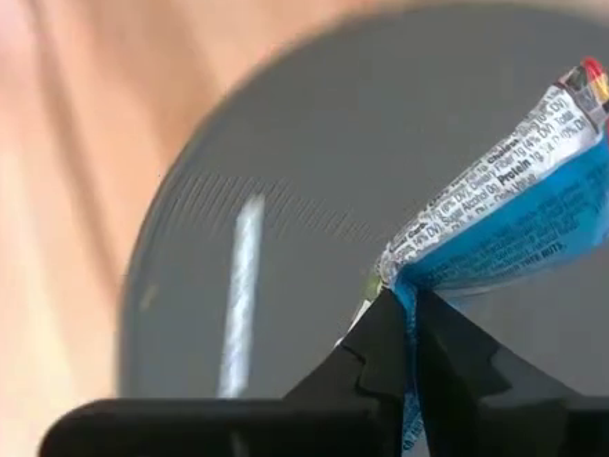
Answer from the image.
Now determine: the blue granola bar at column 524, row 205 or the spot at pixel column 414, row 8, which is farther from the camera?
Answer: I think the spot at pixel column 414, row 8.
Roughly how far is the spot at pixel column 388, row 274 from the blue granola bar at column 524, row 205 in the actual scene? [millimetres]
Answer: 35 mm
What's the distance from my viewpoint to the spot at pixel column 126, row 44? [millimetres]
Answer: 302 mm.
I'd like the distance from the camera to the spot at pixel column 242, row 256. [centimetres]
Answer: It's 24.3 cm away.
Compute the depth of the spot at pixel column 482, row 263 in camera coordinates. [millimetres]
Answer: About 100 mm from the camera.
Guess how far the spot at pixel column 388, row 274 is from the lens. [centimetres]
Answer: Roughly 10.7 cm from the viewpoint.
